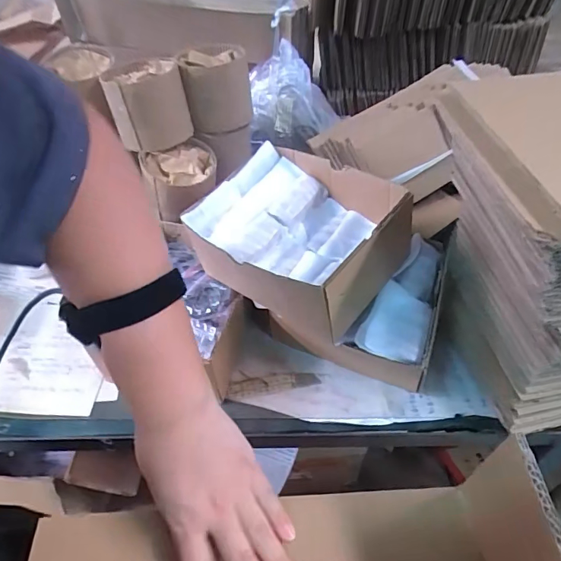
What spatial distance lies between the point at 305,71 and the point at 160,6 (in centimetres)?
27.7

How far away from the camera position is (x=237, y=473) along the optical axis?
333 millimetres

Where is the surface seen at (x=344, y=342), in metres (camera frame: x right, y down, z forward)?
(0.067, 0.065, 0.471)

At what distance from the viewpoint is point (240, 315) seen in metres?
0.588

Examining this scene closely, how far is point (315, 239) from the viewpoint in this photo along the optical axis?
0.502m

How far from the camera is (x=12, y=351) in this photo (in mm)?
571

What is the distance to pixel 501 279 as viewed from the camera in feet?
1.515

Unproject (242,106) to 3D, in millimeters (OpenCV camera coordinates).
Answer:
(-49, -227, 597)

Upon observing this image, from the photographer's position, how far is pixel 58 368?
22.06 inches

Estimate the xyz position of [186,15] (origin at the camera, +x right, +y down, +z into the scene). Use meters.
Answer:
(-0.147, -0.415, 0.720)

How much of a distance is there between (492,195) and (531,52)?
20.88 inches

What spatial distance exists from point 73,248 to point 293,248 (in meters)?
0.267

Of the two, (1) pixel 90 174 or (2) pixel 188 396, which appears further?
(2) pixel 188 396

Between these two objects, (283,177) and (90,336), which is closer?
(90,336)

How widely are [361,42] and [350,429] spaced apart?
584 millimetres

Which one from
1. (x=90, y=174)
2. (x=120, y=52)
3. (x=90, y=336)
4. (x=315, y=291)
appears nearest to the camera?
(x=90, y=174)

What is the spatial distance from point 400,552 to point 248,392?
0.817 ft

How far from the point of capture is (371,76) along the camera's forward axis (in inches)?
30.26

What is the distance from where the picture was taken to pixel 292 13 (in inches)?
26.87

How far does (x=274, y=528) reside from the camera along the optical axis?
1.079 feet

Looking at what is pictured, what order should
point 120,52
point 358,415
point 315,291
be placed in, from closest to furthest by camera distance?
point 315,291 → point 358,415 → point 120,52

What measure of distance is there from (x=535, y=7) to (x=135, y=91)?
0.636 m

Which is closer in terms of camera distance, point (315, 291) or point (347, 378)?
point (315, 291)
